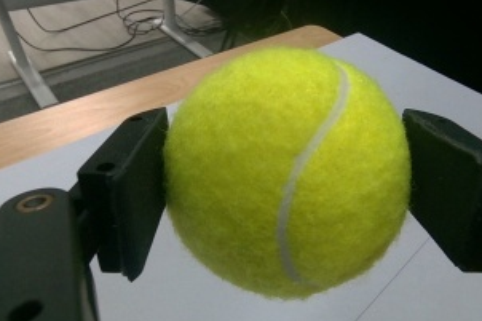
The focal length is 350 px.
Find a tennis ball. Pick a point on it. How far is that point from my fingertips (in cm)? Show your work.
Where the fingertips would meet: at (276, 147), depth ≈ 10.8 cm
Tennis ball: at (286, 154), depth ≈ 7.9 cm
Forward = object depth - fingertip depth = 7.9 - 10.8 = -2.9 cm
Right of the fingertips ≈ 0.1 cm
Down from the fingertips ≈ 0.3 cm
Distance = sqrt(forward^2 + right^2 + down^2) = sqrt((-2.9)^2 + 0.1^2 + 0.3^2) = 2.9 cm
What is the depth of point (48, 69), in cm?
163.9
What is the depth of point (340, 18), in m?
1.564
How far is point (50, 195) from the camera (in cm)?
7.5
